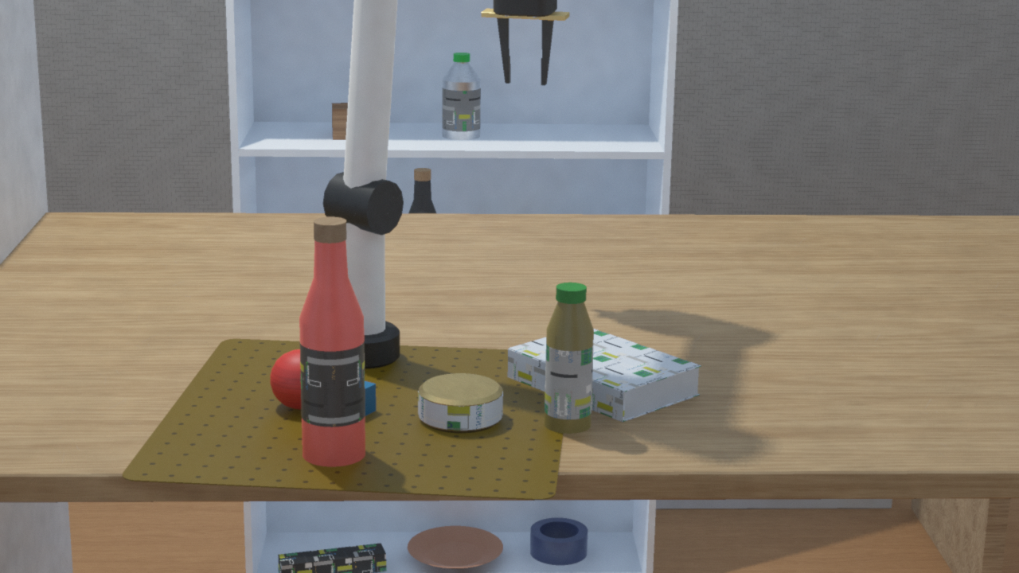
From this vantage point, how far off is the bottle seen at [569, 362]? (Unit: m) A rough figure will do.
about 1.6 metres
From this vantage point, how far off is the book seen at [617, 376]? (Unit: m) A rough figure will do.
about 1.7 metres
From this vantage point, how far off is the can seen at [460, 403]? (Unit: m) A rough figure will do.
about 1.6 metres
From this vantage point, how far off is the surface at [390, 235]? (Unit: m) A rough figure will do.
about 2.3 metres
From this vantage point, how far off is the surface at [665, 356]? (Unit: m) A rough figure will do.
about 1.8 metres
